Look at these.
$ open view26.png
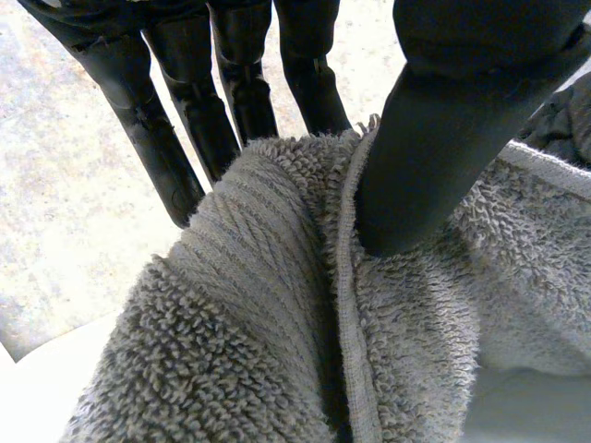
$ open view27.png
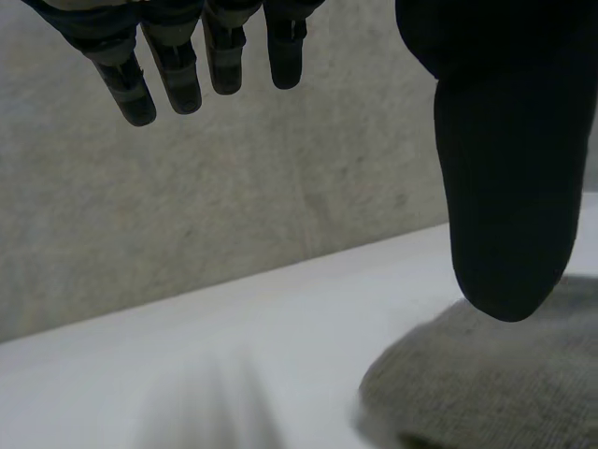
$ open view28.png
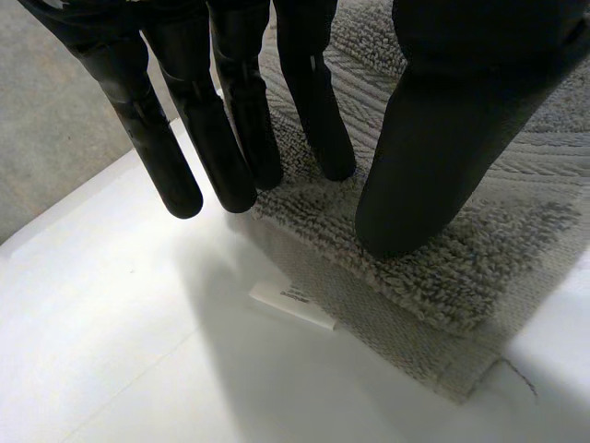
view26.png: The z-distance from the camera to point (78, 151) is 61.2 cm.
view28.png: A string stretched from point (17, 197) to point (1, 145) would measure 8.0 cm.
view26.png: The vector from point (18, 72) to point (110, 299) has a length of 40.4 cm.
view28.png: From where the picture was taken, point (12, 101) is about 52.2 cm away.
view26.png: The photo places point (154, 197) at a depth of 66.4 cm.
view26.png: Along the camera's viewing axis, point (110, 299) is 67.1 cm out.
